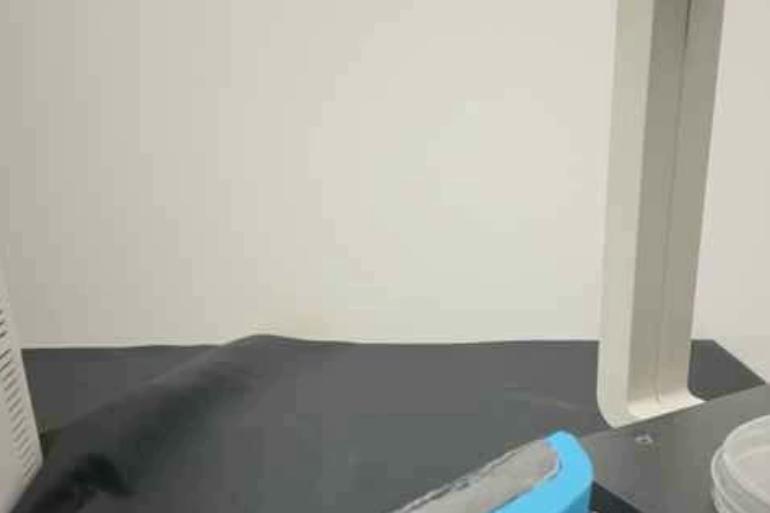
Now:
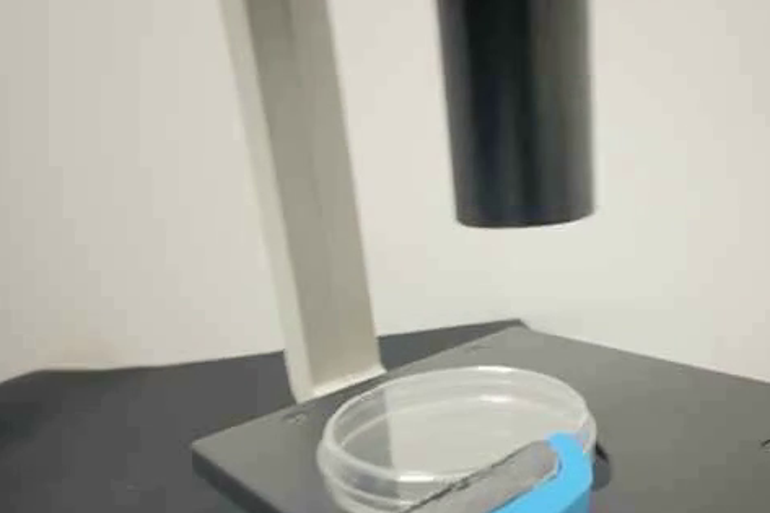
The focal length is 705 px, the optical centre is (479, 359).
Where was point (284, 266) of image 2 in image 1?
[622, 278]
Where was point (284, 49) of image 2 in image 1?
[673, 62]
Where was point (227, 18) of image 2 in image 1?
[622, 28]
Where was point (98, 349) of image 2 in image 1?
[312, 320]
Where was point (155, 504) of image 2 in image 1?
[380, 478]
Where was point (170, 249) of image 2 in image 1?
[389, 235]
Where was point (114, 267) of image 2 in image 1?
[338, 247]
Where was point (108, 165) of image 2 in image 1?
[348, 150]
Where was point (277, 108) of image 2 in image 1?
[655, 120]
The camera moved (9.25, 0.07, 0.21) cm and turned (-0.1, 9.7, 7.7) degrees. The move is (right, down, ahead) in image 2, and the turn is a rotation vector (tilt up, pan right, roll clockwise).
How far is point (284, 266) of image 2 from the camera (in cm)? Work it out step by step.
Match in image 1: (622, 278)
Lens distortion: small
With the camera's turn undone = (622, 278) rotated by (0.1, -9.7, -7.7) degrees = (489, 268)
Parallax in x = 489 − 284 = 205 px
Pixels from centre = 489 − 479 = 10 px
Depth = (focal length × move right − pixels from centre × move ahead) / parallax = (705 × 9.25 − 10 × 0.21) / 205 = (6521.25 − 2.1) / 205 = 6519.15 / 205 = 31.8 cm
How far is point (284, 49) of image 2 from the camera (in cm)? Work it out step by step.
Match in image 1: (673, 62)
Lens distortion: small
With the camera's turn undone = (673, 62) rotated by (0.1, -9.7, -7.7) degrees = (510, 54)
Parallax in x = 510 − 284 = 226 px
Pixels from centre = 510 − 479 = 31 px
Depth = (focal length × move right − pixels from centre × move ahead) / parallax = (705 × 9.25 − 31 × 0.21) / 226 = (6521.25 − 6.51) / 226 = 6514.74 / 226 = 28.8 cm
